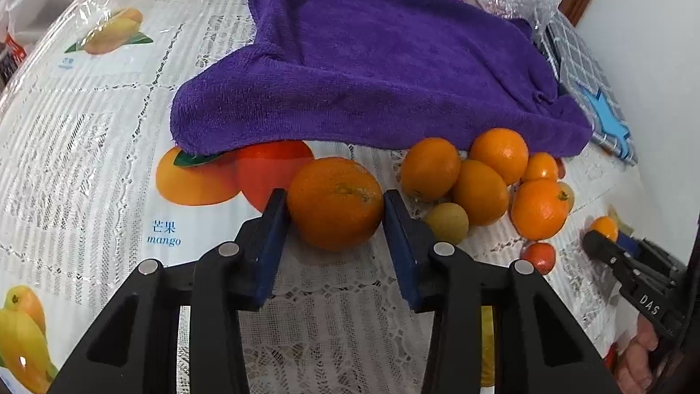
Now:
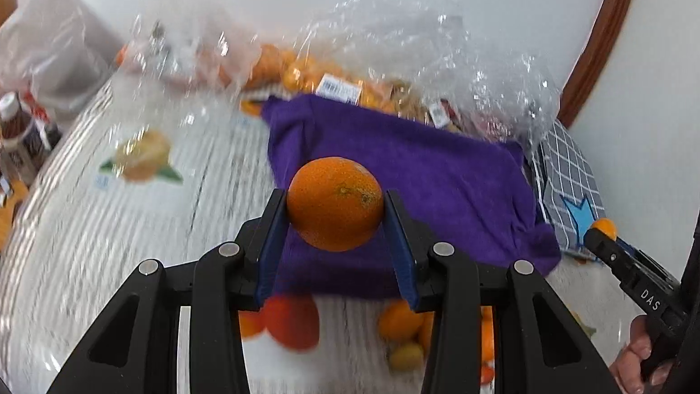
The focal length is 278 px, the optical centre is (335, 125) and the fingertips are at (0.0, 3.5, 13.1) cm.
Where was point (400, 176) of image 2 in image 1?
[403, 32]
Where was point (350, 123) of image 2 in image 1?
out of view
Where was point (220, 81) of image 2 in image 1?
out of view
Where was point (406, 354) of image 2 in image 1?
[443, 216]
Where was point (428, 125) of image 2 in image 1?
out of view
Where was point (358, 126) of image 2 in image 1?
out of view
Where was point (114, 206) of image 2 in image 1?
[76, 81]
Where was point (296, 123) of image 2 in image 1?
out of view
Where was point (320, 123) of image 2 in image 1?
out of view
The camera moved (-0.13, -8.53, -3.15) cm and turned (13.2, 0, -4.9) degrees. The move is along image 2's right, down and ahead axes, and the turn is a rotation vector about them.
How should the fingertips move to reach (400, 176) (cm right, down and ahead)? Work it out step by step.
In image 1: (403, 32)
Lens distortion: too large to triangulate
Estimated depth ≈ 31.3 cm
Right of the camera ≈ 7.6 cm
Down from the camera ≈ 5.9 cm
From the fingertips = (right, down, depth) − fingertips = (7.6, 5.9, 31.3) − (0.0, 3.5, 13.1) = (7.6, 2.4, 18.2) cm
If I closed now, would that point be between the fingertips? no
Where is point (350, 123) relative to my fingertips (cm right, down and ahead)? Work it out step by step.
In image 1: out of view, so can't triangulate
Estimated depth ≈ 33.7 cm
Right of the camera = (x − centre x) × depth / focal length = (350 − 335) × 33.7 / 278 = 1.8 cm
Down from the camera = (y − centre y) × depth / focal length = (123 − 125) × 33.7 / 278 = -0.2 cm
From the fingertips = (right, down, depth) − fingertips = (1.8, -0.2, 33.7) − (0.0, 3.5, 13.1) = (1.8, -3.7, 20.6) cm
If I closed now, would that point be between the fingertips? no
